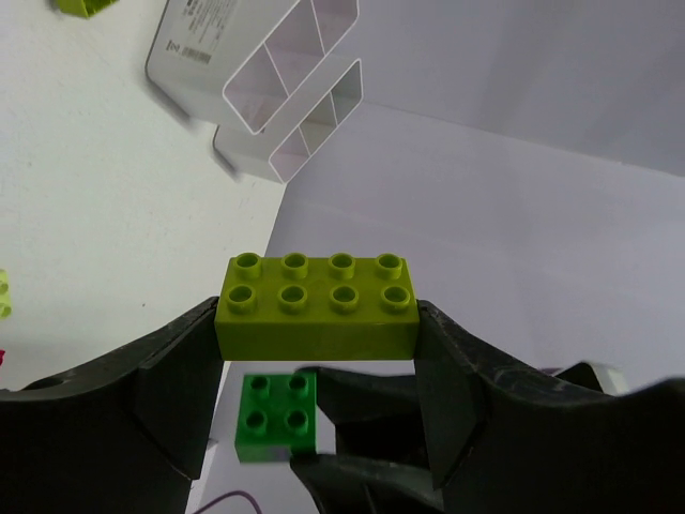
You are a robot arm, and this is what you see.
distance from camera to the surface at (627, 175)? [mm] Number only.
814
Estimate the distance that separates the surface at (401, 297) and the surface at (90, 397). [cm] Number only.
9
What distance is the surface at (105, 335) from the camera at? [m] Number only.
0.39
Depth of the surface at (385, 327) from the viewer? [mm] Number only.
127
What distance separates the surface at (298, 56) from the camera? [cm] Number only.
42
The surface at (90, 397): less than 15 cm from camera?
Yes
